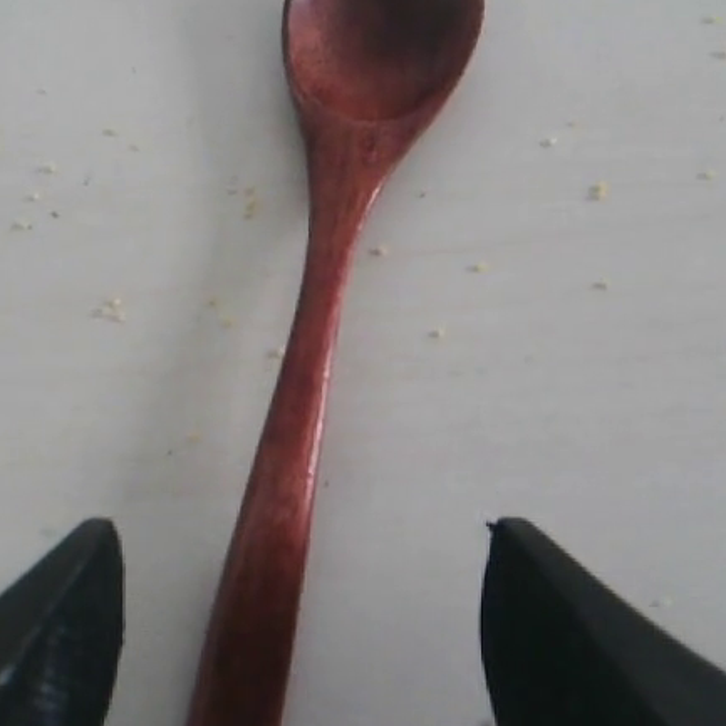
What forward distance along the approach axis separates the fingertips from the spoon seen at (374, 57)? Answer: around 9.1 cm
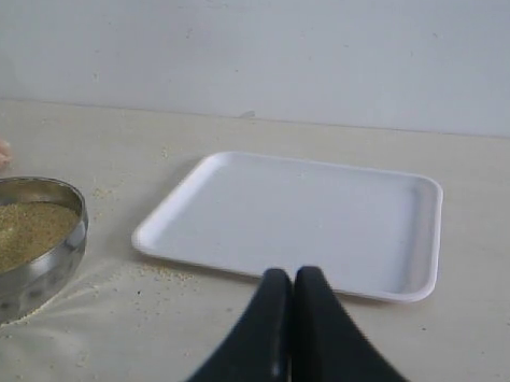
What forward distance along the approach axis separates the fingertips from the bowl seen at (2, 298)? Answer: around 20.3 cm
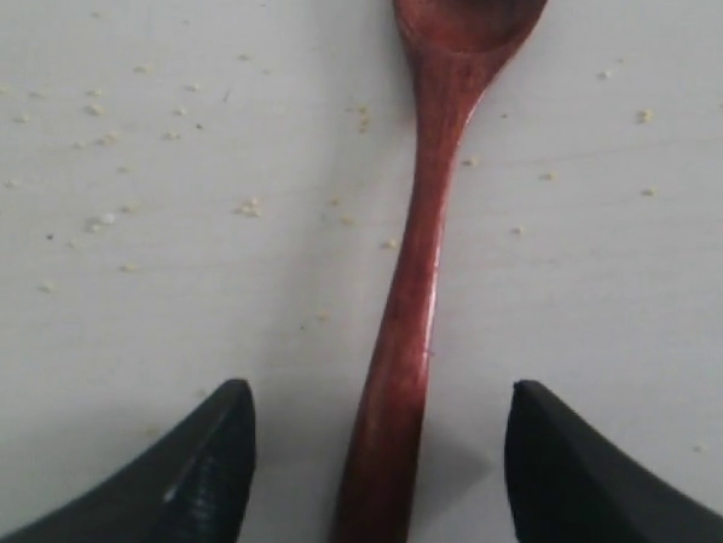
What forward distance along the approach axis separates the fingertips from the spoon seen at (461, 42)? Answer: around 6.2 cm
